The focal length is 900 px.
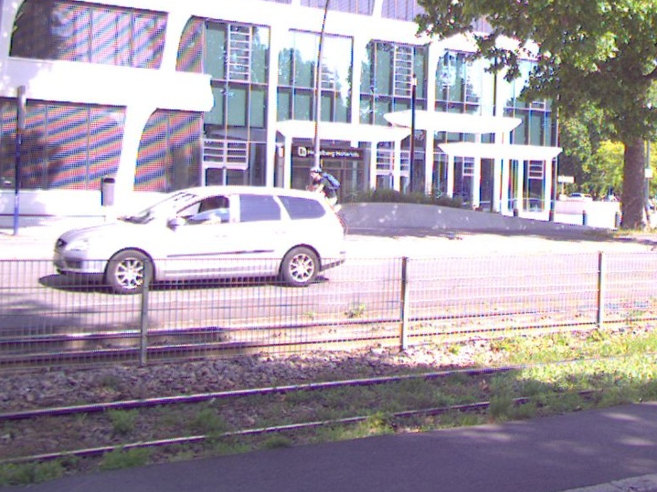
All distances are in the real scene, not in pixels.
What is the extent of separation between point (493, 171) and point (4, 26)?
129 feet

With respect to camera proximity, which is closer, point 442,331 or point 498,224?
point 442,331

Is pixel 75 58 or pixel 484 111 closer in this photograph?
pixel 75 58

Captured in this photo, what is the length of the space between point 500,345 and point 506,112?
149 feet

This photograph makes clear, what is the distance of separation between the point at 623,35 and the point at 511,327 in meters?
18.8

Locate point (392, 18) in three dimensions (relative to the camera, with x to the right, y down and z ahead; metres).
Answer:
(4.34, -14.69, 59.65)

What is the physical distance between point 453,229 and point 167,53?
14141 mm

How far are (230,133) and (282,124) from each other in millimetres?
4387

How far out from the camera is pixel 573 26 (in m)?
22.7

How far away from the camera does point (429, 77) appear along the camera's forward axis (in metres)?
61.1

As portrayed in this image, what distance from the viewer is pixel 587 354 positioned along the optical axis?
26.8ft

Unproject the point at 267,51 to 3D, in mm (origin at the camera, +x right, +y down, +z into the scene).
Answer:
(-3725, -11642, 56072)

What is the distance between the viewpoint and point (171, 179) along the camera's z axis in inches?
1383

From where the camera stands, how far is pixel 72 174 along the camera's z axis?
1319 inches

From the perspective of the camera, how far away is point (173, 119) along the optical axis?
3517 centimetres

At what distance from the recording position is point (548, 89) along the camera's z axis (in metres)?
28.6

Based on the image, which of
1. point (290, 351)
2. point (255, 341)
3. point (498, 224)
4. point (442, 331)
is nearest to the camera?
point (290, 351)

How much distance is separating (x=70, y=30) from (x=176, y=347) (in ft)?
88.0

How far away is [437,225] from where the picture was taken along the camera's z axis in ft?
93.3

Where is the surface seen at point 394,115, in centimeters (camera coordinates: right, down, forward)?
(395, -743, 5266)

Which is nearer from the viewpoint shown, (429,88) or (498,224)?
(498,224)

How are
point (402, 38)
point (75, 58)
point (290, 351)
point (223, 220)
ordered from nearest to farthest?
1. point (290, 351)
2. point (223, 220)
3. point (75, 58)
4. point (402, 38)

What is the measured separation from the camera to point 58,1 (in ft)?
108
